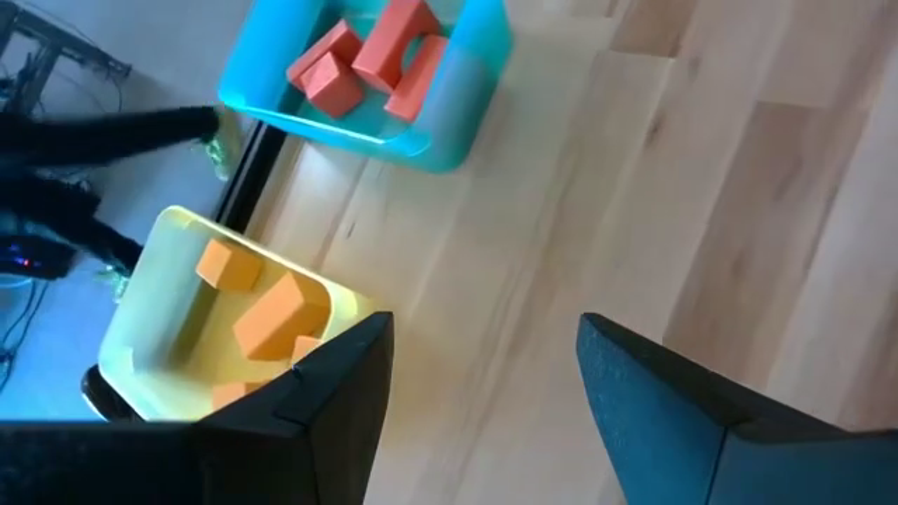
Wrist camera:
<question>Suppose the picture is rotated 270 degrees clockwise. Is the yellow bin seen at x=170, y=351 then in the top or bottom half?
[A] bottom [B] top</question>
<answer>[A] bottom</answer>
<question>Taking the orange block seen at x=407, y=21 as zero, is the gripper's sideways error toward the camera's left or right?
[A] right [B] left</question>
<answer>[A] right</answer>
